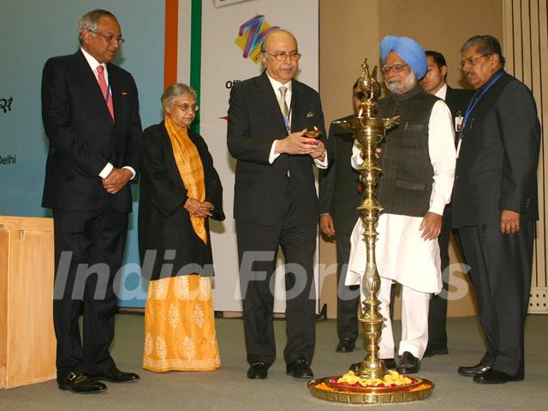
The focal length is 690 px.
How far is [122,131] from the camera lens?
374cm

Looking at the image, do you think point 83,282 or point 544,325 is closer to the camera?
point 83,282

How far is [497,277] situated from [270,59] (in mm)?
1677

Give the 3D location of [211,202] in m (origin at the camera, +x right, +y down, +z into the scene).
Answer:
(-0.40, -0.02, 4.44)

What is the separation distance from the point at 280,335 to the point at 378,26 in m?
3.16

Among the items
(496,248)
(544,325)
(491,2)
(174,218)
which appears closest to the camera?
(496,248)

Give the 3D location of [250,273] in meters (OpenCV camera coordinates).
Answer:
(-0.13, 0.37, 3.76)

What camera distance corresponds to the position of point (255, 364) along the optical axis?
3.74 m

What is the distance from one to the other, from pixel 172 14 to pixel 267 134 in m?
4.42

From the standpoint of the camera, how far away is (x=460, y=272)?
23.4 ft

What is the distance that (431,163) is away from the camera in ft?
12.1

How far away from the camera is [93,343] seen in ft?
11.8

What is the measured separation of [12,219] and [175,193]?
1.00 m

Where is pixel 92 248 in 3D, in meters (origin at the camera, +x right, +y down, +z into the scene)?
(-0.94, 0.22, 3.59)

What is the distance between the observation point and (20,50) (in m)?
8.62

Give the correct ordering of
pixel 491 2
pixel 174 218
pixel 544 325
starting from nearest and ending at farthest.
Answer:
pixel 174 218 → pixel 544 325 → pixel 491 2

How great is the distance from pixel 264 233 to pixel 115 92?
1.11 m

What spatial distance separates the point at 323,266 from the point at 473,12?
10.3ft

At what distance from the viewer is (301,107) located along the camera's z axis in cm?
397

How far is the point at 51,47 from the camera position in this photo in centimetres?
841

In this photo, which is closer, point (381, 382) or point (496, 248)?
point (381, 382)

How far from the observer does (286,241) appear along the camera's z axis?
12.7 feet
